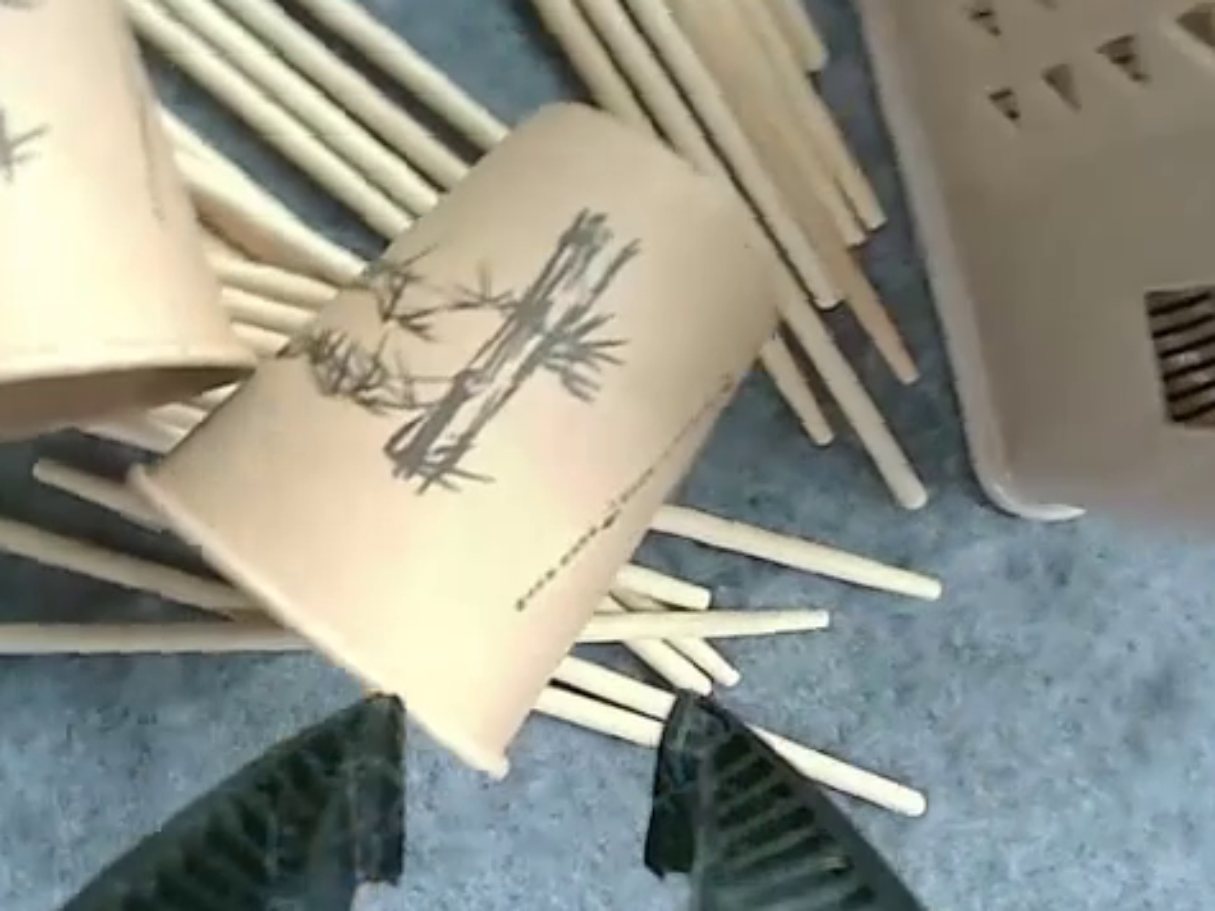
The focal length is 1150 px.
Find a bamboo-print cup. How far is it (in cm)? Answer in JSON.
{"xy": [487, 438], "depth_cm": 15.0}
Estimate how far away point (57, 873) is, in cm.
22.5
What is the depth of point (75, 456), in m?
0.217
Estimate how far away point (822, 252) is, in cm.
23.3
